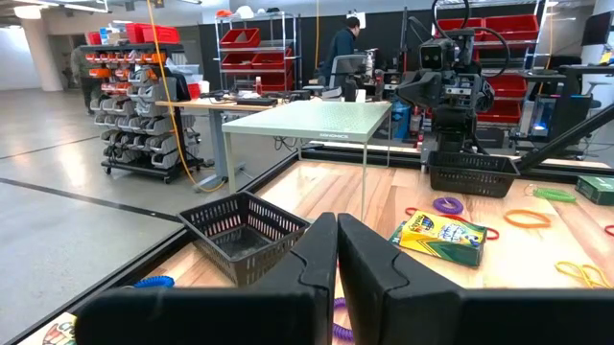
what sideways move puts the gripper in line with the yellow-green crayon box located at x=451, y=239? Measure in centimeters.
Probably 17.3 cm right.
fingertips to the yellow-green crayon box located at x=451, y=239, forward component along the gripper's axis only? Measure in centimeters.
25.3 cm in the pointing direction.
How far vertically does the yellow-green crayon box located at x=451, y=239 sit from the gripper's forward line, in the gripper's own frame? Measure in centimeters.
Around 15.9 cm down, I think.
